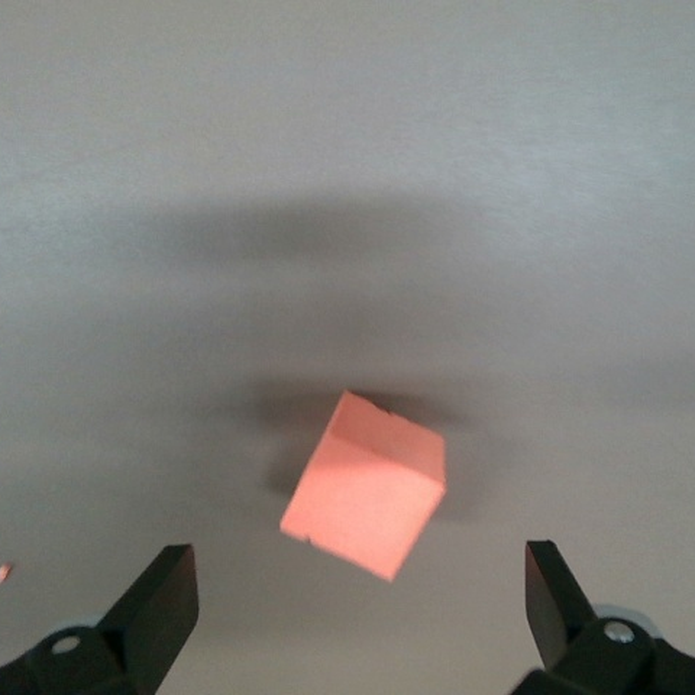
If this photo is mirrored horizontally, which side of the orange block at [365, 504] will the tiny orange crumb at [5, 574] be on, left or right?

right

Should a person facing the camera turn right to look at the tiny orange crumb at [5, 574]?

yes

